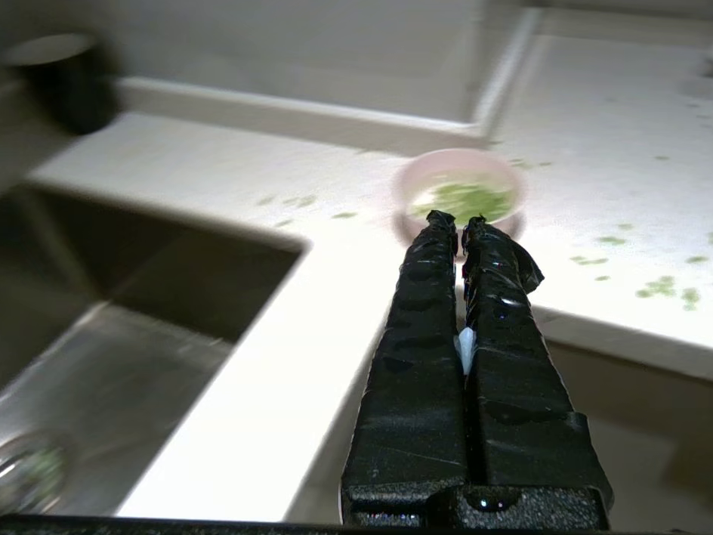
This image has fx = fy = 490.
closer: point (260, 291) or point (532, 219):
point (532, 219)
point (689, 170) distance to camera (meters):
0.49
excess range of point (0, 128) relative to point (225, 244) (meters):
0.14
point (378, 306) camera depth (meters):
0.41
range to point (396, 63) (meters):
0.51
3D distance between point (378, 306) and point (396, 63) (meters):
0.26
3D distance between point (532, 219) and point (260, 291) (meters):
0.31
